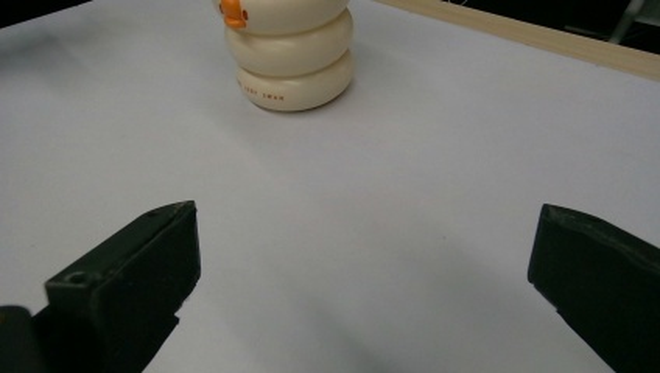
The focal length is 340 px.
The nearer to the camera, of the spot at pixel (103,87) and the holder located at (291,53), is the holder located at (291,53).
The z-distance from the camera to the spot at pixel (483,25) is 16 inches.
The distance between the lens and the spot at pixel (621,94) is 11 inches.
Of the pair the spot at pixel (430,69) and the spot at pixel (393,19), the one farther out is the spot at pixel (393,19).
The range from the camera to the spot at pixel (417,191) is 9 inches.
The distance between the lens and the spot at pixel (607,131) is 10 inches.
